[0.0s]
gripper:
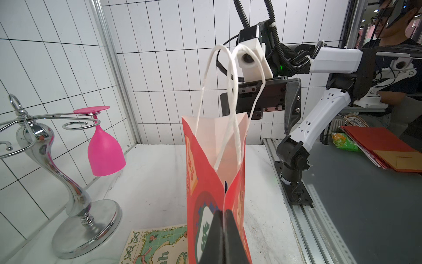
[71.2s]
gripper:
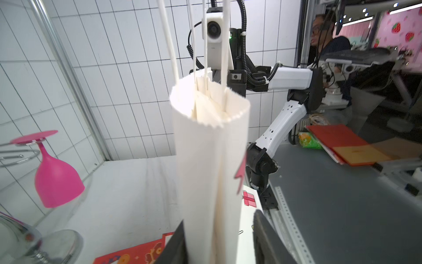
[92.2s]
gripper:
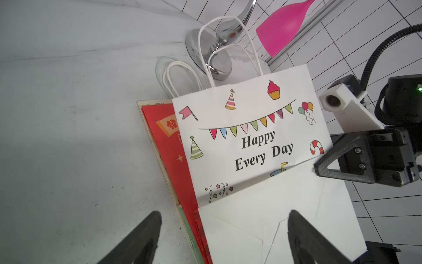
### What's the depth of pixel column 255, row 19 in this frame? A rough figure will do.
about 55 centimeters

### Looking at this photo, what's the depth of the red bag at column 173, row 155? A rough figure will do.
about 23 centimeters

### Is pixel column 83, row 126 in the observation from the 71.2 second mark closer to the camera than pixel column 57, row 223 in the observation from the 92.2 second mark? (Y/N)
N

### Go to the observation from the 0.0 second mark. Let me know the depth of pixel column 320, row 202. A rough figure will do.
about 45 centimeters

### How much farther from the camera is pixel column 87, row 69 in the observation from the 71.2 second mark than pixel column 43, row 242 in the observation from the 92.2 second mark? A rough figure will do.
51 centimeters

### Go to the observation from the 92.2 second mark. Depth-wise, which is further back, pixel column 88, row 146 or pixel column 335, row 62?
pixel column 335, row 62

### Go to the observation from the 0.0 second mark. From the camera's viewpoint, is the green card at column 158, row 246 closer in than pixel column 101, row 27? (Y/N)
Y

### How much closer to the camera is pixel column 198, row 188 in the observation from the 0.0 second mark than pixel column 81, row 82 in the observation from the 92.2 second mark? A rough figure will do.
7 centimeters

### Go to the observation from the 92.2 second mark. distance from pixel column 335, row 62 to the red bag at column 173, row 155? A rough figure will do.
about 72 centimeters

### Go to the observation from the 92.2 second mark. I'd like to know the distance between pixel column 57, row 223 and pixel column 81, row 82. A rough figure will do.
about 15 centimeters

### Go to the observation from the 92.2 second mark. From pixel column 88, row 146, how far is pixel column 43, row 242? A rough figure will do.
about 9 centimeters

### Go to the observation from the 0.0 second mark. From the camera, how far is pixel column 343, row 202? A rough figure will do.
about 44 centimeters

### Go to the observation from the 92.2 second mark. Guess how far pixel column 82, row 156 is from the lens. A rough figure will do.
about 17 centimeters

